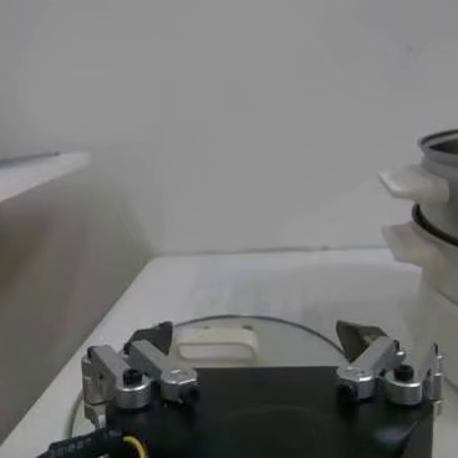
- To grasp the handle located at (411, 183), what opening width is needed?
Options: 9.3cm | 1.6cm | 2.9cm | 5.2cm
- 5.2cm
